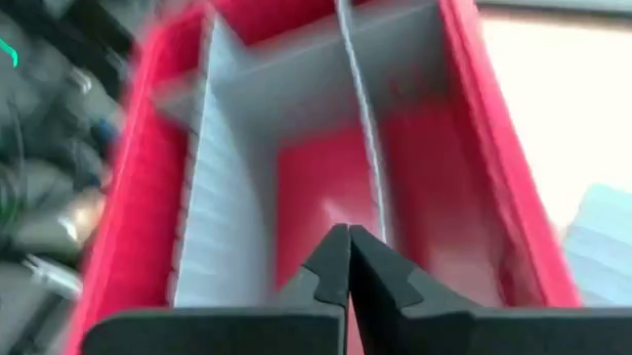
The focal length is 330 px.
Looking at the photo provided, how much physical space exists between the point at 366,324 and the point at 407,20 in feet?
0.816

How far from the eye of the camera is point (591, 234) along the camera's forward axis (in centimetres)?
35.5

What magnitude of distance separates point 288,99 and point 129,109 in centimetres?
14.8

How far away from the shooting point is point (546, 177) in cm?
39.4

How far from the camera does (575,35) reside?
44.4 centimetres

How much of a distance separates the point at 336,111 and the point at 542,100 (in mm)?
289

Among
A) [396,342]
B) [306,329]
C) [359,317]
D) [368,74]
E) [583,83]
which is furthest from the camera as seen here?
[583,83]

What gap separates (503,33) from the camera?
48.6cm

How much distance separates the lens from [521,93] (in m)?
0.444

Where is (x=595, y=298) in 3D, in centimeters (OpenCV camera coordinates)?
(28.4, 12.3, 33.2)

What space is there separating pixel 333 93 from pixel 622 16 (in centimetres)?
40.8

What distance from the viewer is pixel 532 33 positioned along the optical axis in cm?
47.0

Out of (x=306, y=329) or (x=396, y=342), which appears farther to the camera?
(x=396, y=342)

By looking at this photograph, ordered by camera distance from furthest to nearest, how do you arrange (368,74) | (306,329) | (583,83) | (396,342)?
(583,83), (368,74), (396,342), (306,329)

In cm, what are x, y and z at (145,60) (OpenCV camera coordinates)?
(-17.1, -11.7, 33.3)

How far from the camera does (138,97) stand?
0.311 metres

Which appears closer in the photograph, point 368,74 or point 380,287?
point 380,287

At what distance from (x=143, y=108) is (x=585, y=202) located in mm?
475

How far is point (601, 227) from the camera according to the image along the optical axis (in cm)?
35.4

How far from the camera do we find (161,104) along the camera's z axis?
0.318 m

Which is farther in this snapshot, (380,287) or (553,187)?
(553,187)

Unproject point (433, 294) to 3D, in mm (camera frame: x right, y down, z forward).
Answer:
(22, 22, 62)

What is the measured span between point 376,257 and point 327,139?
0.956 feet
